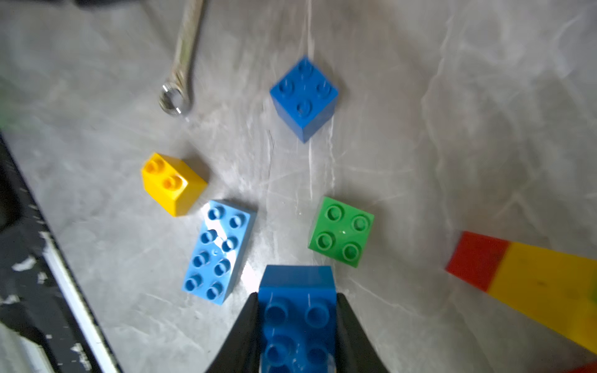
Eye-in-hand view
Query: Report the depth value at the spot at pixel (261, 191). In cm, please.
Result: 16.9 cm.
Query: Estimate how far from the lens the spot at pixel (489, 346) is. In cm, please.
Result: 15.4 cm.
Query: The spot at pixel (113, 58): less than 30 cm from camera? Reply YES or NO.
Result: YES.
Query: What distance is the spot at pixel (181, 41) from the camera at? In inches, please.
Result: 6.8 in.
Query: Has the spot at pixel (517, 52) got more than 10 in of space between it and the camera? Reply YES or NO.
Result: NO.
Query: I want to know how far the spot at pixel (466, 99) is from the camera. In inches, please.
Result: 6.4 in.
